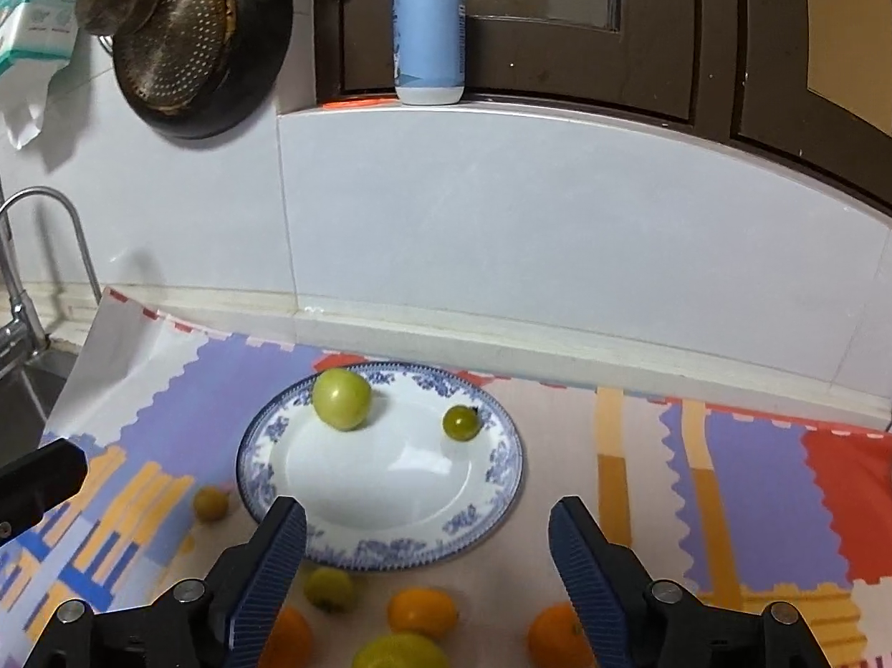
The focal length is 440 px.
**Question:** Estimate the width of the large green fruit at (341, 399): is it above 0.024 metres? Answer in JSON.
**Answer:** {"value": true}

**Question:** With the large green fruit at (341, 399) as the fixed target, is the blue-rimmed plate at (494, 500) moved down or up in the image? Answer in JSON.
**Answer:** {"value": "up"}

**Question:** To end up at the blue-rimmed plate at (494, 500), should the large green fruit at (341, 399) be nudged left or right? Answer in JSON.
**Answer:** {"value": "right"}

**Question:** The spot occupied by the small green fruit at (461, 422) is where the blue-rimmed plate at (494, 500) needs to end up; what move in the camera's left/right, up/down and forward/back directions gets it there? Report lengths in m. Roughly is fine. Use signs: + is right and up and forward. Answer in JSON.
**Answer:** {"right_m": -0.02, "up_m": 0.05, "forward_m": 0.05}

